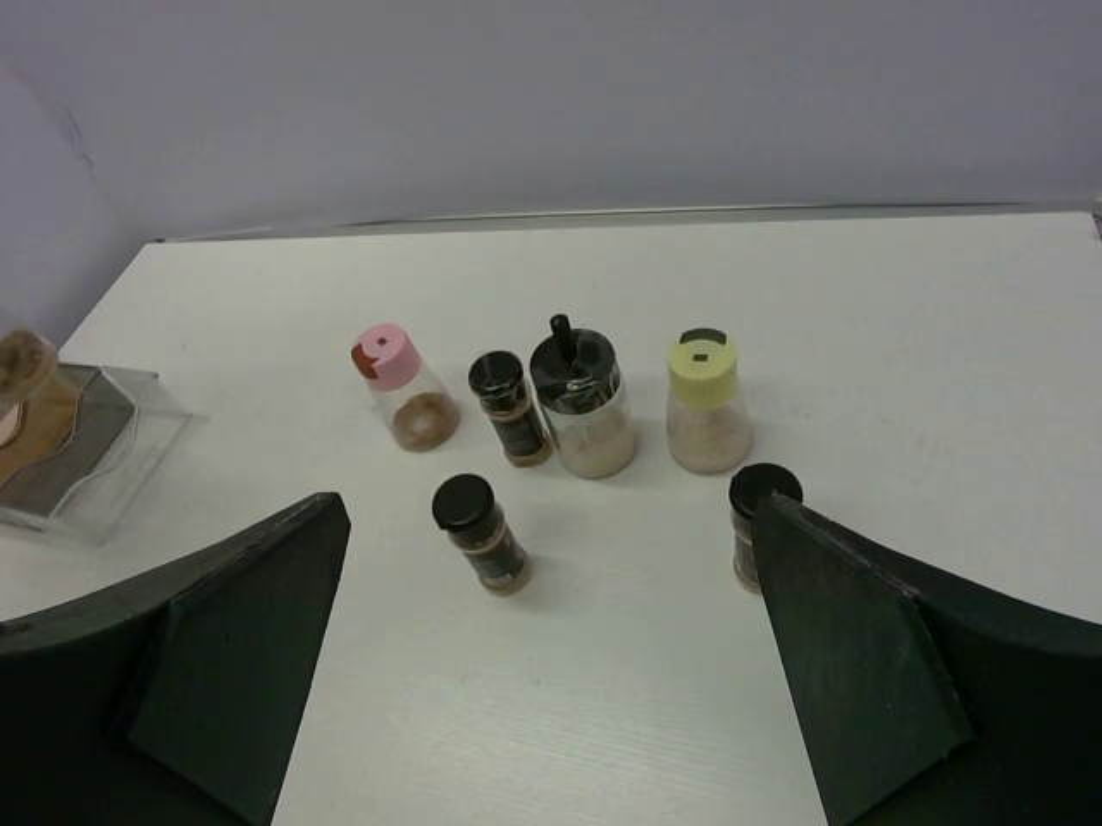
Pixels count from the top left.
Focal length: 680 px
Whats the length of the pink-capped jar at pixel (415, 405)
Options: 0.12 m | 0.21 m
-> 0.12 m
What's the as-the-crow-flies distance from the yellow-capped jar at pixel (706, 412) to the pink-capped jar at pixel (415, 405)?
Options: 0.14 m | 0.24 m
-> 0.24 m
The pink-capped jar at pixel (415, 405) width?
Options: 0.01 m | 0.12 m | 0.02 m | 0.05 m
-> 0.05 m
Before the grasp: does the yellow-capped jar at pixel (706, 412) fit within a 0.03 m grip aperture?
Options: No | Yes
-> No
